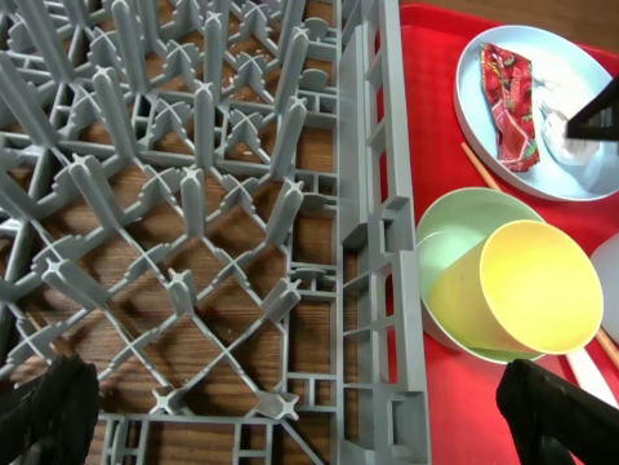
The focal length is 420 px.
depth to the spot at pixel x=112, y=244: 0.273 metres
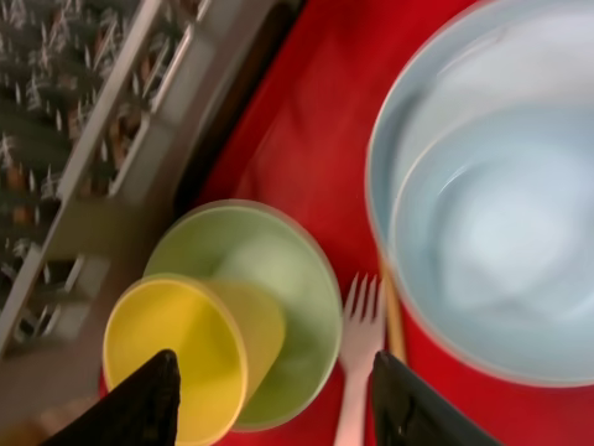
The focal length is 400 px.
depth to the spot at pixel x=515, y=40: 0.216 metres
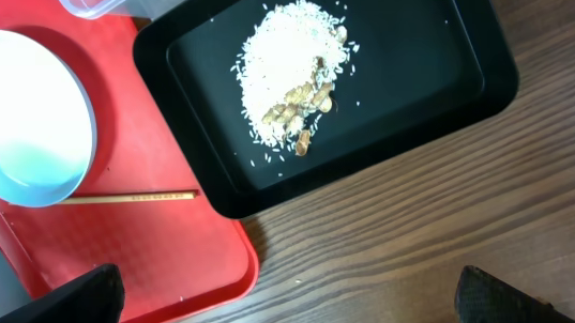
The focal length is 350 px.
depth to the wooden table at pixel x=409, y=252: 0.337 metres
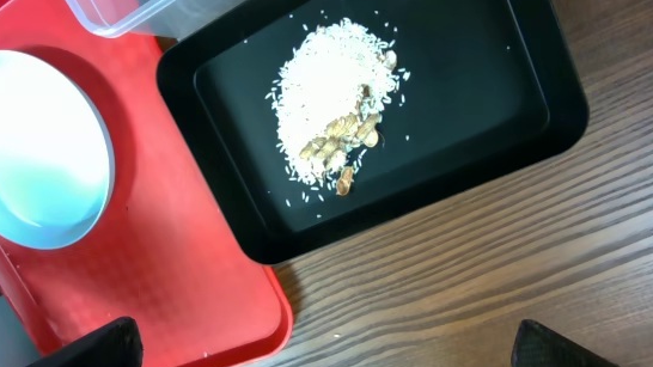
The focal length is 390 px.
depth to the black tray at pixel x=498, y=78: 0.288 metres
